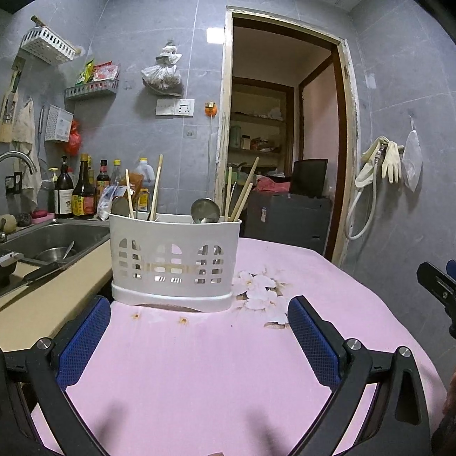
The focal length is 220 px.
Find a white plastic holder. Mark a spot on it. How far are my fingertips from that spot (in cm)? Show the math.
Where the fingertips would meet: pixel (196, 292), depth ≈ 13.1 cm
White plastic holder: pixel (169, 262), depth ≈ 27.7 cm
Ahead = object depth - fingertip depth = 27.7 - 13.1 = 14.6 cm
Right of the fingertips ≈ -3.5 cm
Down from the fingertips ≈ -0.2 cm
Total distance = √(ahead² + right² + down²) = √(14.6² + (-3.5)² + (-0.2)²) = 15.0 cm
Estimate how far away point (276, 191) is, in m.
1.828
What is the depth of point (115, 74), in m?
0.754
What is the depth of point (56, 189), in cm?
74.2
